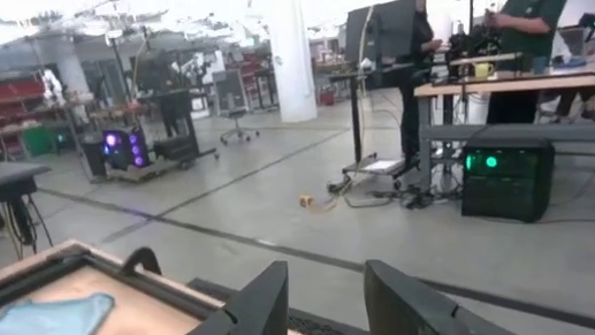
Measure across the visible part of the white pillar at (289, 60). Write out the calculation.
Actual size ~ 52.9 cm
Edge pixels: (274, 63), (309, 58)
Size in the image = sqrt((309 - 274)**2 + (63 - 58)**2) = 35 px
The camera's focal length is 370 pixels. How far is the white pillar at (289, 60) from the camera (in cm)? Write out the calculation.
Depth = focal length * actual size / size in the image = 370 * 52.9 / 35 = 559.2 cm
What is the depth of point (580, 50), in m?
2.371
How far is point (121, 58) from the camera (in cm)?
483.1
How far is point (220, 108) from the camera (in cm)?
558.7
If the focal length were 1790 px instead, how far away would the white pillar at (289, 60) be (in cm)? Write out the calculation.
Depth = focal length * actual size / size in the image = 1790 * 52.9 / 35 = 2705.5 cm
